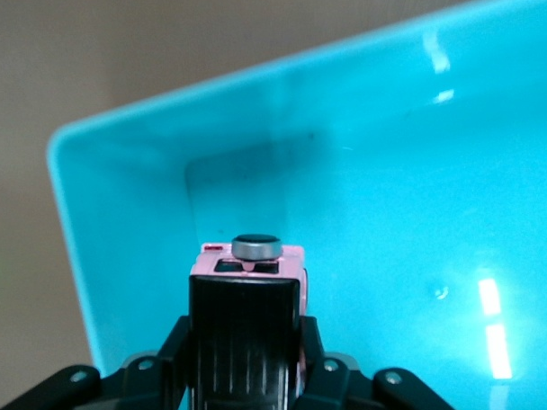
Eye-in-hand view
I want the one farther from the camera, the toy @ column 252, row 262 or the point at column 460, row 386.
The point at column 460, row 386.

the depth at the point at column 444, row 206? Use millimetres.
211 mm.

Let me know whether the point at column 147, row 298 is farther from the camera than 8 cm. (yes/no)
Yes.

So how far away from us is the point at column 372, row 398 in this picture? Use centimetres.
10.5 cm.

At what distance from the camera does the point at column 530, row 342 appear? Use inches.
8.1 in.

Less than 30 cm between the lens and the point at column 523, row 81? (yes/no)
Yes.

